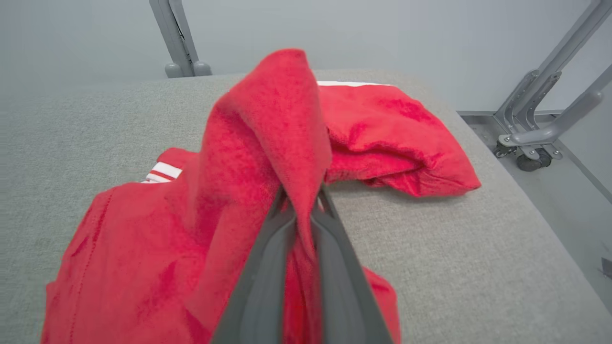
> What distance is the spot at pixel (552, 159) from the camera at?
About 68.9 cm from the camera.
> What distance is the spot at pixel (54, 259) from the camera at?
About 15.9 cm from the camera.
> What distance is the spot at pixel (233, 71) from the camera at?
About 61.5 cm from the camera.
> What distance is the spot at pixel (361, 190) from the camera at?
About 21.1 cm from the camera.
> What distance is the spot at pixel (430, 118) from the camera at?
About 24.1 cm from the camera.
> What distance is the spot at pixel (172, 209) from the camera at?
About 15.3 cm from the camera.
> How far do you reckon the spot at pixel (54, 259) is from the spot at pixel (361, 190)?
That's roughly 24.3 cm.
